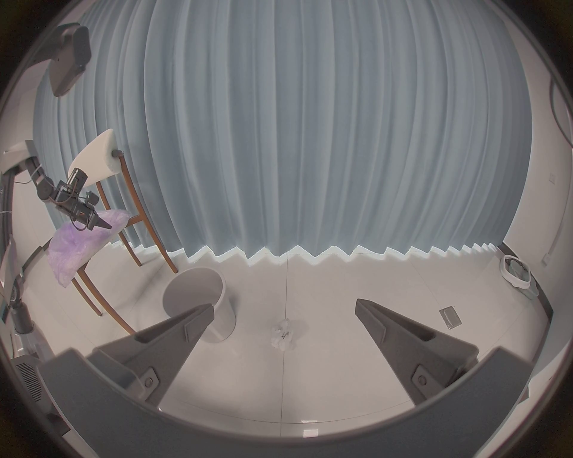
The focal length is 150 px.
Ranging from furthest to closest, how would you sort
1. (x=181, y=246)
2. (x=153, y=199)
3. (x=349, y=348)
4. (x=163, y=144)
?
(x=181, y=246)
(x=153, y=199)
(x=163, y=144)
(x=349, y=348)

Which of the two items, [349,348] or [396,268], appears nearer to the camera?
[349,348]

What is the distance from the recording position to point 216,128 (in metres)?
0.584

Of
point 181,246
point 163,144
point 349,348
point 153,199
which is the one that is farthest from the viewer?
point 181,246

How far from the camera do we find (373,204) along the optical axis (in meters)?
0.686

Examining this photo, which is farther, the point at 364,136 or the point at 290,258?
the point at 290,258

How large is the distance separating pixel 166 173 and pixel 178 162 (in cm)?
8.6

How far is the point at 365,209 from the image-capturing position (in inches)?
26.56

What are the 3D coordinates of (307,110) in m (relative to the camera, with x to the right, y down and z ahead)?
(0.089, -0.481, 0.520)

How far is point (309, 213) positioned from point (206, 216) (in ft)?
1.712

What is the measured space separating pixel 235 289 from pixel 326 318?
43.7cm

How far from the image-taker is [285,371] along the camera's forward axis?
0.414 m

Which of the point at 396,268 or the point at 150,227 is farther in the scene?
the point at 396,268

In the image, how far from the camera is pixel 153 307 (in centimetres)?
56.8

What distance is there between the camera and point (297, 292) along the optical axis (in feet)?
2.251

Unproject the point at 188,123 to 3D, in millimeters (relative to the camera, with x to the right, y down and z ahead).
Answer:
(-406, -444, 499)

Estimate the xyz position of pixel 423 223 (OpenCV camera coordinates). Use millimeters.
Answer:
(781, -38, 693)

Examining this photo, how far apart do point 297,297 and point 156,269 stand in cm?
87.2

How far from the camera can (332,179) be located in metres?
0.622

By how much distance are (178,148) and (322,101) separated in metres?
0.699

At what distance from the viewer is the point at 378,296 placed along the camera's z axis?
0.623m

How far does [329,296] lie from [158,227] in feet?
3.366

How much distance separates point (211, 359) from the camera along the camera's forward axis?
1.410 feet
